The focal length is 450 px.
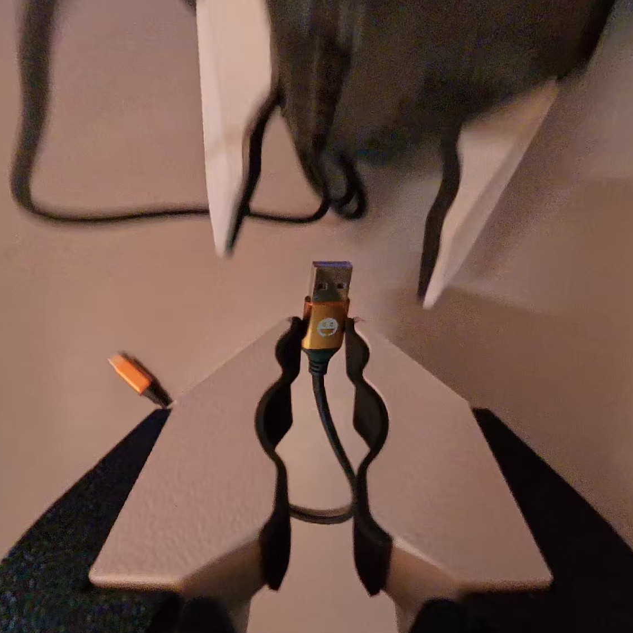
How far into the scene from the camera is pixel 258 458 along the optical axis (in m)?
0.08

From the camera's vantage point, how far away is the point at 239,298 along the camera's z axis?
25.7cm

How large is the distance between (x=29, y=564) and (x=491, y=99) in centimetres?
10.8

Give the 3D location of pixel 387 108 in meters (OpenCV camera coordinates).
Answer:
(0.016, -0.044, 0.105)

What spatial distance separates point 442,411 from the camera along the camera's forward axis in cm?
9.3

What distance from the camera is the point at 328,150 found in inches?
6.84

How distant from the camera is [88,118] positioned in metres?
0.28

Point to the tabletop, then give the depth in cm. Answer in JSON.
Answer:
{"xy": [602, 415], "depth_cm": 21.4}

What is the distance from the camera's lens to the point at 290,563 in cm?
24.3

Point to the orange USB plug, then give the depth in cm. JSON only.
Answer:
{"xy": [327, 308], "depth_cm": 13.7}

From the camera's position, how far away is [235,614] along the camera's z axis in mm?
68

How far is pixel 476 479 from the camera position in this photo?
0.08 meters

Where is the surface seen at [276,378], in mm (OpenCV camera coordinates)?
(-9, 15, 105)
